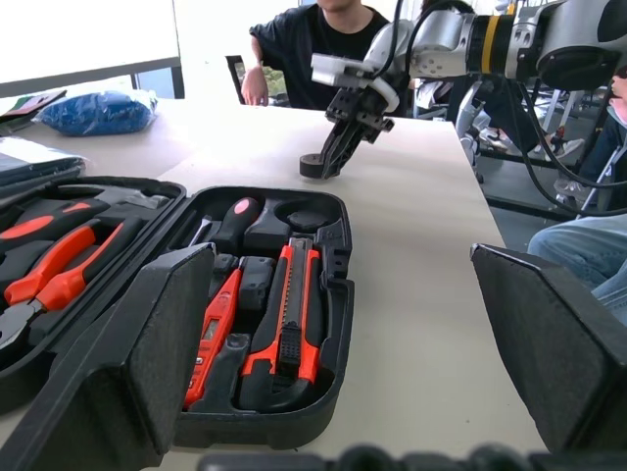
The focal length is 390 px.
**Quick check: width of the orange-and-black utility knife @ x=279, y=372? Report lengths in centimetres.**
The orange-and-black utility knife @ x=279, y=372: about 3.6 centimetres.

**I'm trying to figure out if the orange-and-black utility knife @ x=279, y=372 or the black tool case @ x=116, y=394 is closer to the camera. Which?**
The black tool case is closer to the camera.

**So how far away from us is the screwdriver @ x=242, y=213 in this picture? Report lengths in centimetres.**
Approximately 33.5 centimetres.

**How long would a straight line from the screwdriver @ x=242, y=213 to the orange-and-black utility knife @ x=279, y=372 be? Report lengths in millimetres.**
Around 167 millimetres, point to point.

